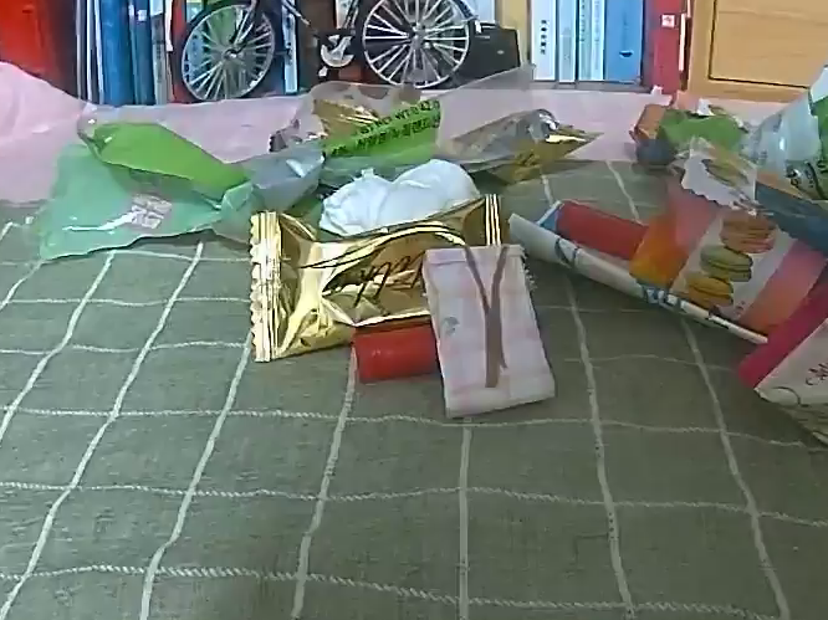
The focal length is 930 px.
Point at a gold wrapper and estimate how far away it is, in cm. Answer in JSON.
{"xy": [342, 278], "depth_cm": 23.6}
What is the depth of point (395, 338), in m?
0.233
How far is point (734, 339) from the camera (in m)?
0.250
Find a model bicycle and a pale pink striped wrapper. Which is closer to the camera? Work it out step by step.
Model bicycle: at (330, 24), depth ≈ 49.2 cm
Pale pink striped wrapper: at (491, 334), depth ≈ 22.0 cm
Depths: 22.0 < 49.2
Answer: pale pink striped wrapper
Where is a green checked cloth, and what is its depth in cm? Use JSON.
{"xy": [367, 558], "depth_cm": 18.0}
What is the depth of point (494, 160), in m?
0.338
